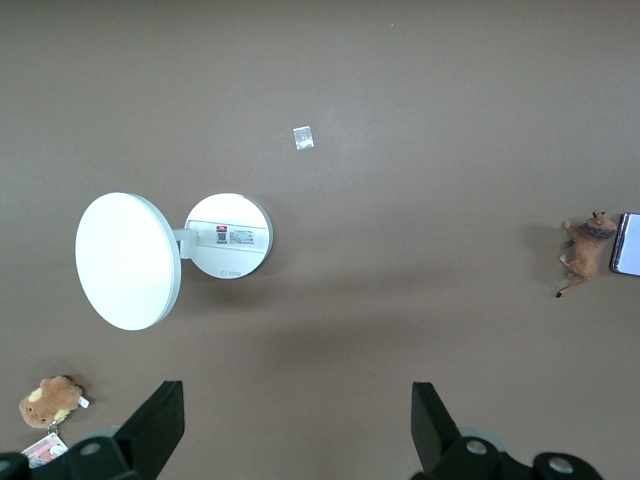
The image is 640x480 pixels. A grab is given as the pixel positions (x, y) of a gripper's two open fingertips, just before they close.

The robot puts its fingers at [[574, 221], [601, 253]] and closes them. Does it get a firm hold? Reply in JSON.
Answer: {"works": true}

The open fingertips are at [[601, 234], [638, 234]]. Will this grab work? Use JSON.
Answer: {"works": false, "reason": "finger_hits_object"}

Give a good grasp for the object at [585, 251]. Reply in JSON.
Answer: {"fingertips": [[569, 245], [606, 244]]}

